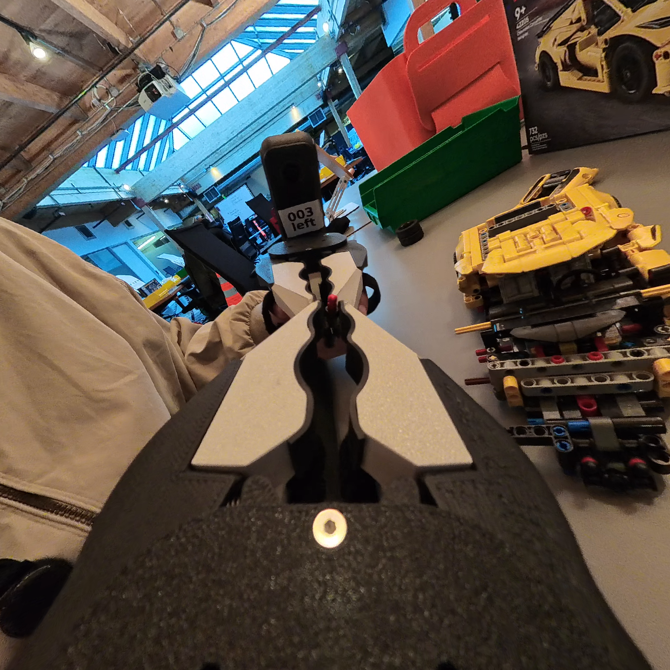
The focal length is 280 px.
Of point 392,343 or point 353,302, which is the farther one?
point 353,302

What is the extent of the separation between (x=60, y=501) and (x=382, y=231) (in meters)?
0.660

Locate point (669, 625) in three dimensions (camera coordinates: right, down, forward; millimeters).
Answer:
(117, 101, 98)

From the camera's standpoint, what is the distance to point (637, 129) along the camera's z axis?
36.6cm

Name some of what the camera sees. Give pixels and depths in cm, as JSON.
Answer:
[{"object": "green bin", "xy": [442, 174], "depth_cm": 52.3}, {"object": "tyre", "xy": [409, 232], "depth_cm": 48.8}, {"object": "box", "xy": [598, 72], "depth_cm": 36.9}]

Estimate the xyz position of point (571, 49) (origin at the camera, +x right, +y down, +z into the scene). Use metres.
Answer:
(0.321, -0.389, 0.382)

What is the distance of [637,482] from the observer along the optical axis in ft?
0.399

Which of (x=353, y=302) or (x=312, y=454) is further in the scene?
(x=312, y=454)

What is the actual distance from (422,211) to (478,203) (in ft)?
0.342

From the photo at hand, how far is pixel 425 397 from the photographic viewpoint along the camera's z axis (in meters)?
0.081

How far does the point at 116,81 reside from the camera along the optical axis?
3755 mm

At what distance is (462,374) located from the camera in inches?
8.90

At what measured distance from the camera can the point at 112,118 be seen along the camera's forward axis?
13.218ft

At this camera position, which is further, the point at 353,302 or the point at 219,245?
the point at 219,245

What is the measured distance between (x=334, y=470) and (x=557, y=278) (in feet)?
0.685

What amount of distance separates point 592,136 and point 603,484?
1.734 feet

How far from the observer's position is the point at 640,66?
33.2cm

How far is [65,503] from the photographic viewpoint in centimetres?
18.8
